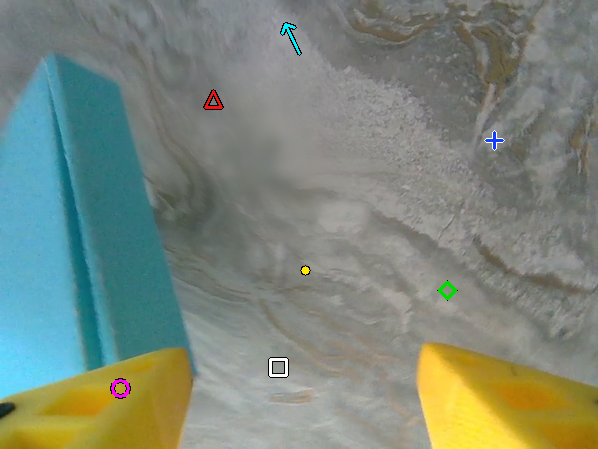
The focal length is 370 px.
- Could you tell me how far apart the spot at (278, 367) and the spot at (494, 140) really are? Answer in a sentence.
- As the crow flies, the spot at (278, 367) to the spot at (494, 140) is 14.0 cm.
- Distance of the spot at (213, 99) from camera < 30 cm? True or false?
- True.
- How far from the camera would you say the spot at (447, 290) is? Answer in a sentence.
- The spot at (447, 290) is at a depth of 14.4 cm.
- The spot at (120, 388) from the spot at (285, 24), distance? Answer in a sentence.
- The 3D distance between the spot at (120, 388) and the spot at (285, 24) comes to 16.8 cm.
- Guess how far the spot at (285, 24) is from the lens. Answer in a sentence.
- In this image, the depth of the spot at (285, 24) is roughly 17.5 cm.
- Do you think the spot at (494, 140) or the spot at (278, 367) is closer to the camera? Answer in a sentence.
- For the spot at (494, 140) versus the spot at (278, 367), closer to the camera is the spot at (494, 140).
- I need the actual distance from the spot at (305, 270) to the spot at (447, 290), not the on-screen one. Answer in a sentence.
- A string stretched from the spot at (305, 270) to the spot at (447, 290) would measure 6.3 cm.
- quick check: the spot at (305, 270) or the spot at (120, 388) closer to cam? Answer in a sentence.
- Looking at the spot at (305, 270) and the spot at (120, 388), the camera sits closer to the spot at (120, 388).
